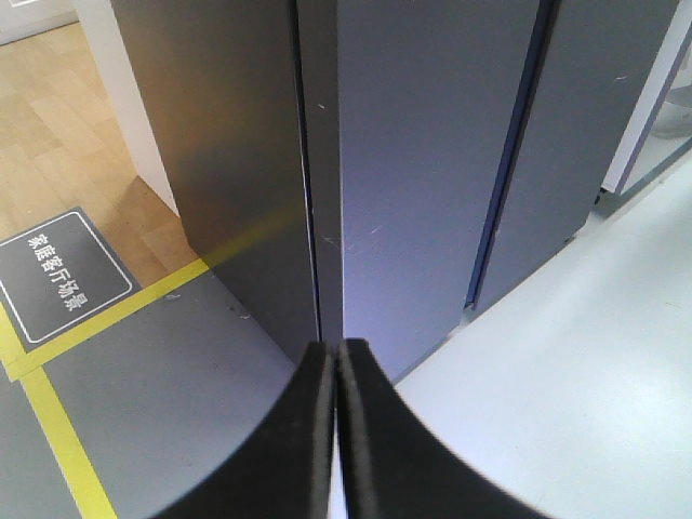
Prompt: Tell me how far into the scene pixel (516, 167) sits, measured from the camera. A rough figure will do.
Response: 93 cm

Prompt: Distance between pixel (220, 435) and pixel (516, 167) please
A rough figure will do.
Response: 80 cm

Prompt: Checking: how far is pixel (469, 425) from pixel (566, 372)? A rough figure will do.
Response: 26 cm

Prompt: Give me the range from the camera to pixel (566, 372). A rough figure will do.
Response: 118 cm

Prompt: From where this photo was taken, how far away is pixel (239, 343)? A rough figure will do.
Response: 125 cm

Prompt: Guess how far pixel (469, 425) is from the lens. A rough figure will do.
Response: 111 cm

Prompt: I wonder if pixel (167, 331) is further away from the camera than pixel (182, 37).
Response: yep

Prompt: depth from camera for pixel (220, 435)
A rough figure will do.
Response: 111 cm

